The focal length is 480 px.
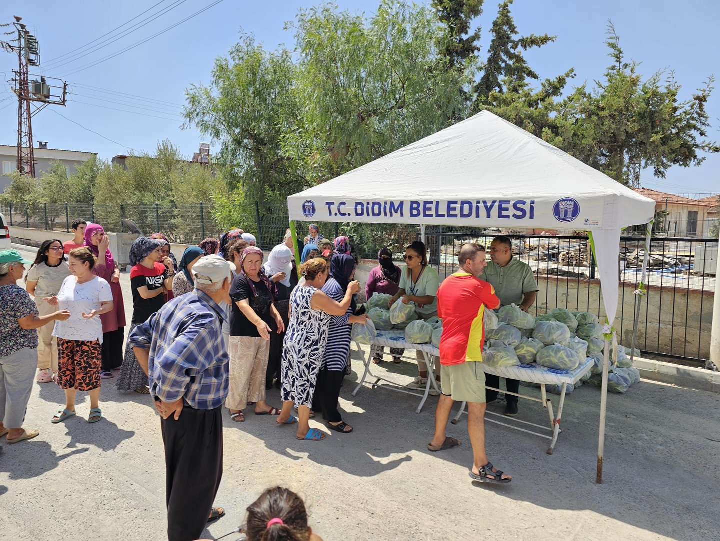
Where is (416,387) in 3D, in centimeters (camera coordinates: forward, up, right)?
(566, -138, 66)

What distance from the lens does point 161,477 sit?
3760 mm

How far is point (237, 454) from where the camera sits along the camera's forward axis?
163 inches

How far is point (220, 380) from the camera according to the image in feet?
9.04

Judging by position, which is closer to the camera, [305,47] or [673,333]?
[673,333]

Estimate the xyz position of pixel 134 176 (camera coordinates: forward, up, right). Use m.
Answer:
(24.53, 4.80, -11.49)

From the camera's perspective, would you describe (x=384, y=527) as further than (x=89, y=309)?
No

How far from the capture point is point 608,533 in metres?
3.14

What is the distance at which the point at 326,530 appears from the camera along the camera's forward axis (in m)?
3.16

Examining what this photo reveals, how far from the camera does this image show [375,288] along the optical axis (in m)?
6.35

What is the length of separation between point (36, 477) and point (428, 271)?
4093 millimetres

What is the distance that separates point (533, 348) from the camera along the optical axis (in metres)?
4.40

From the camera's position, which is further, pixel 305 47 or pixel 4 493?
pixel 305 47

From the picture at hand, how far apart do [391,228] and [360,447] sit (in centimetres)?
735

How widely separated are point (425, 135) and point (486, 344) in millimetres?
7515

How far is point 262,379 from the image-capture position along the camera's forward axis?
4.99 meters

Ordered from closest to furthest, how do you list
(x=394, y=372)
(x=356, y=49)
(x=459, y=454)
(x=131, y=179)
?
(x=459, y=454), (x=394, y=372), (x=356, y=49), (x=131, y=179)

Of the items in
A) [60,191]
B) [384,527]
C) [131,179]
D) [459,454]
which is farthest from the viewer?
[60,191]

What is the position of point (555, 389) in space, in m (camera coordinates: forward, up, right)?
(5.68, -1.41, 2.31)

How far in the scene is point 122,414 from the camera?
490 cm

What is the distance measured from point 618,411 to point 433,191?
3.08 metres

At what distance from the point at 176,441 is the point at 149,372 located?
0.42 metres

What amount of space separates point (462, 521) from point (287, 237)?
518cm
